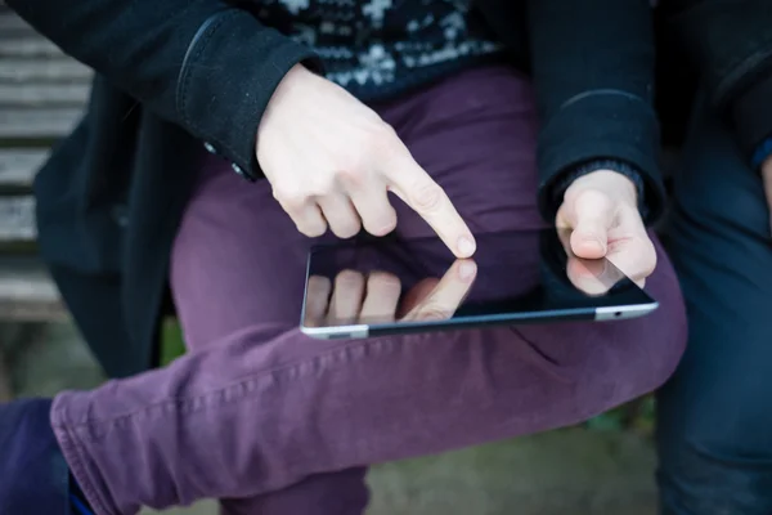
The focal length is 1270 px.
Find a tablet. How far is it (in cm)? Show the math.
Pixel: (459, 286)
Opposite edges: (305, 289), (645, 291)
Size in pixels = sqrt((645 - 305)**2 + (291 - 289)**2) = 340 px
Actual size ~ 18.5 cm
Distance from the camera = focal length * actual size / size in pixels = 1270 * 18.5 / 340 = 69.1 cm
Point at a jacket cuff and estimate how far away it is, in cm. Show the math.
Pixel: (234, 83)
Opposite edges: (216, 151), (252, 16)
Size in pixels = sqrt((252 - 216)**2 + (151 - 16)**2) = 140 px
Actual size ~ 7.9 cm
Distance from the camera = focal length * actual size / size in pixels = 1270 * 7.9 / 140 = 71.7 cm
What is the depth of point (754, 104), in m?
0.791
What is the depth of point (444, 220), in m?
0.686
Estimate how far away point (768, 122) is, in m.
0.780
